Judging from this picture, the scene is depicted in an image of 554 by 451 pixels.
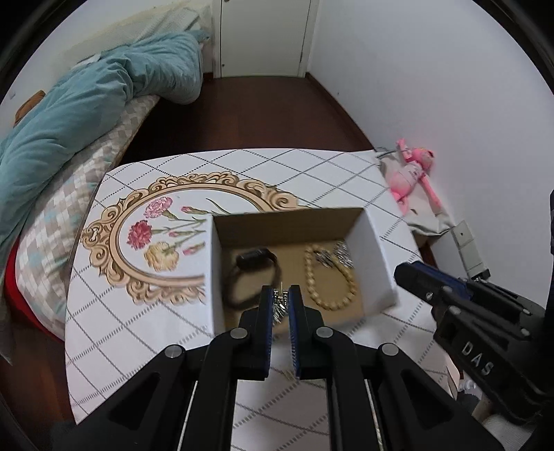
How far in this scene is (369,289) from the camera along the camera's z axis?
0.743ft

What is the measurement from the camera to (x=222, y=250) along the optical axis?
255 millimetres

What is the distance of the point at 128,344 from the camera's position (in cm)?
18.4

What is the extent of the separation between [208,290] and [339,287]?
0.159m

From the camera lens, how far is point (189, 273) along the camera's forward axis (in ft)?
0.793

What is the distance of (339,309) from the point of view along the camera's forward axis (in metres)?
0.236

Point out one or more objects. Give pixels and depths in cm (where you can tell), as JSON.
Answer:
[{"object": "table", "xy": [145, 333], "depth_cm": 19.6}, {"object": "teal duvet", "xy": [79, 114]}, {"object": "pink plush toy", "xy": [414, 173], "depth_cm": 65.7}, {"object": "beige bead necklace", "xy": [332, 281]}, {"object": "open cardboard box", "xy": [375, 256], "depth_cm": 21.4}, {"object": "black watch", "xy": [251, 274], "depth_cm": 24.9}]

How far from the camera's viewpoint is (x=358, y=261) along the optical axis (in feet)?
0.826

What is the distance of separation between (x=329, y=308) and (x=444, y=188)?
0.731 metres

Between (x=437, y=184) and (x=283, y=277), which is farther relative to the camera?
(x=437, y=184)

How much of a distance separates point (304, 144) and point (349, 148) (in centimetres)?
27.8

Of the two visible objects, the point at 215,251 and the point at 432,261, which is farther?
the point at 432,261

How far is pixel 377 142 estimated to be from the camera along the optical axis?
3.250 ft

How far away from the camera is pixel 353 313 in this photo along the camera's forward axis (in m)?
0.235

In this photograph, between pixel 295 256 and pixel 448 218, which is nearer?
pixel 295 256

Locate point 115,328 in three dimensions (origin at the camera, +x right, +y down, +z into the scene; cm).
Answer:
(-20.4, 11.5, 19.0)

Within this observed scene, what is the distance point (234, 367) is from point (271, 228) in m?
0.187

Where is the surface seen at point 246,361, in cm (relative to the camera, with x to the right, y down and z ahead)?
(-1.1, 4.2, 6.2)
